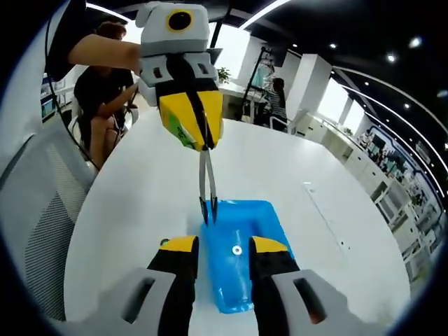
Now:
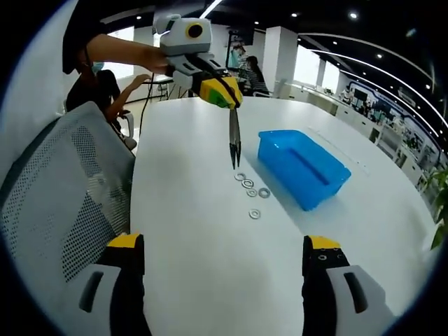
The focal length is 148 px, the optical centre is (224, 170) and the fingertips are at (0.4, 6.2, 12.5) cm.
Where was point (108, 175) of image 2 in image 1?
[64, 200]
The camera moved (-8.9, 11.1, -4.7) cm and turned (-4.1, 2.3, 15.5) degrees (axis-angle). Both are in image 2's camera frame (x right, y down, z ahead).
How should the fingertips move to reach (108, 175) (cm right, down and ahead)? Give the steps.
Same point in image 1: (64, 200)
Lens distortion: too large to triangulate
Estimated depth: about 19.6 cm
Right of the camera: about -20.0 cm
Down from the camera: about 0.8 cm
From the fingertips = (right, down, depth) - fingertips = (-20.0, 0.8, 19.6) - (0.4, 6.2, 12.5) = (-20.4, -5.4, 7.1) cm
Between the fingers? no
